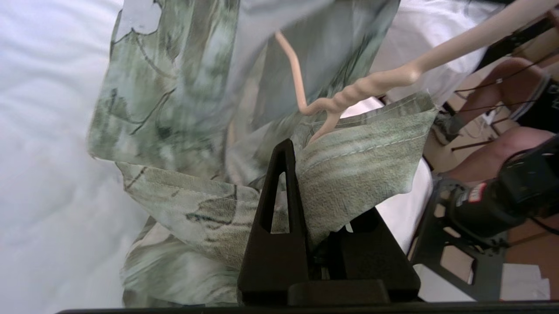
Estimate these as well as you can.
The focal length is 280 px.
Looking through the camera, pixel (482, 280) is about 46.2 cm away.
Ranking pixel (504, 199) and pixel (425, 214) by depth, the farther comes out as pixel (425, 214).
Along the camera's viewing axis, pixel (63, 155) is 28.5 cm out.
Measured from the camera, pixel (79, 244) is 26.9 cm away.
